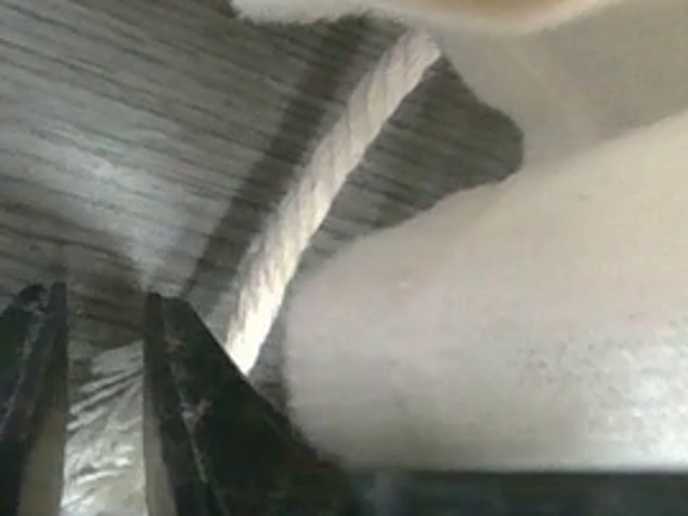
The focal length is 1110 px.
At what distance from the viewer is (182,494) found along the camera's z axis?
8.0cm

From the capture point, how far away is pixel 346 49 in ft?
0.524

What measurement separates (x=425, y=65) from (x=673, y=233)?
0.104m

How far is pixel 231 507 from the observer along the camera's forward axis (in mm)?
75

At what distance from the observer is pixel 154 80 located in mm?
145

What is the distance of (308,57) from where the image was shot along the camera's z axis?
0.157 metres

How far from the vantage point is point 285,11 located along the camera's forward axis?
0.284 feet

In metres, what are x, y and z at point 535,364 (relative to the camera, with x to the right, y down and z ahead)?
(0.010, 0.005, 0.062)

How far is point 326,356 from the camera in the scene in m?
0.066

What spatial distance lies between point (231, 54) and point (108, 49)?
0.059 feet

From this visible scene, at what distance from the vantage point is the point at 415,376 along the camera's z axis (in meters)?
0.065

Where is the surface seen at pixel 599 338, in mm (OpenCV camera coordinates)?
(13, 4, 61)

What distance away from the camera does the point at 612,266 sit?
63 millimetres

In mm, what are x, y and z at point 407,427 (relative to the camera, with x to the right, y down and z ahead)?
(3, 9, 65)
